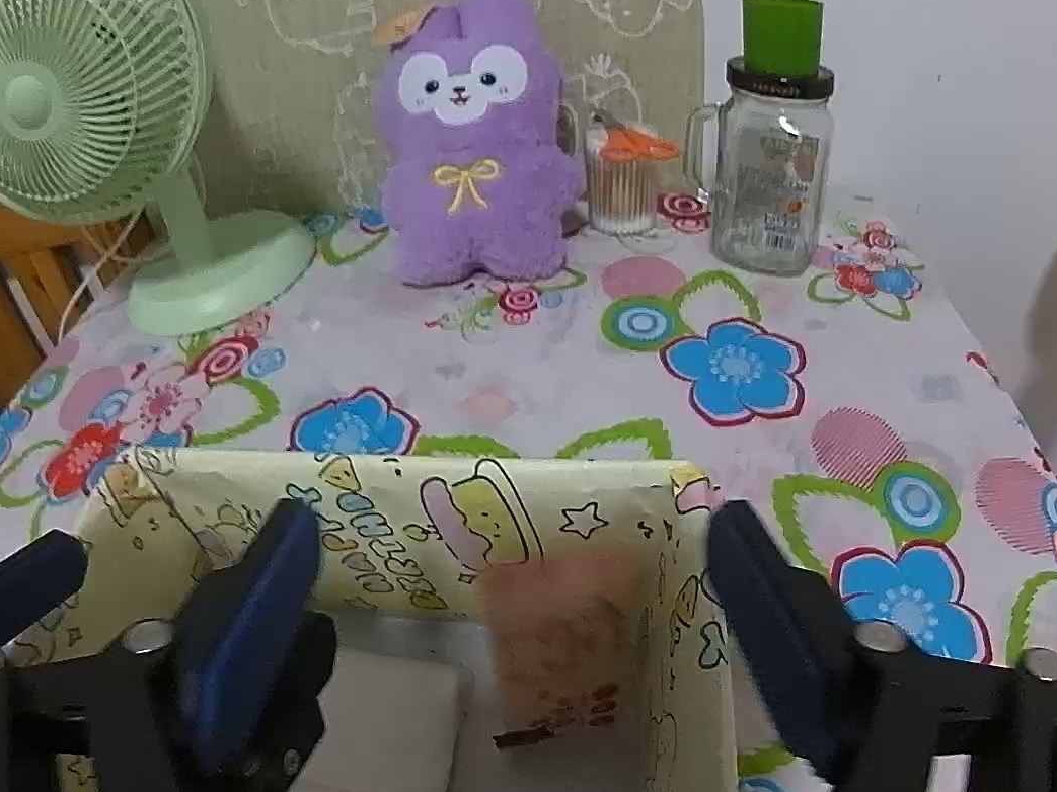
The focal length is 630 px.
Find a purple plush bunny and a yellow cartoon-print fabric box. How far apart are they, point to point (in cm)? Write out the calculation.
Purple plush bunny: at (479, 184), depth ≈ 39.7 cm
Yellow cartoon-print fabric box: at (406, 528), depth ≈ 18.6 cm
Offset across the image ≈ 16.2 cm
Depth offset = 39.7 - 18.6 = 21.1 cm
Straight-line distance = √(offset across the image² + depth offset²) = √(16.2² + 21.1²) = 26.6 cm
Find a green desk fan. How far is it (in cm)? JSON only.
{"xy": [69, 80], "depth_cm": 26.6}
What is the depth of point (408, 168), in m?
0.410
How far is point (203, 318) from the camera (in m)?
0.424
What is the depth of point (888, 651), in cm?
6.6
